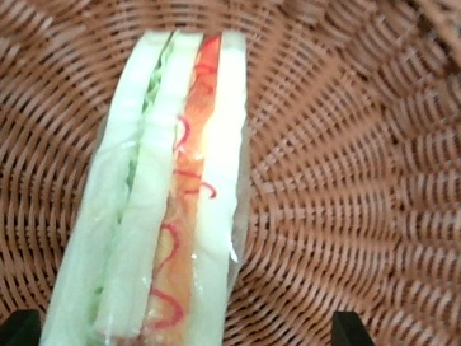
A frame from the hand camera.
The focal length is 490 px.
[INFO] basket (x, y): (389, 166)
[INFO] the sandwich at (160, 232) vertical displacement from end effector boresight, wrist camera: up by 33 millimeters
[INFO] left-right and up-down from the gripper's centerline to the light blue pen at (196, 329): can't see any light blue pen
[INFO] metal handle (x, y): can't see any metal handle
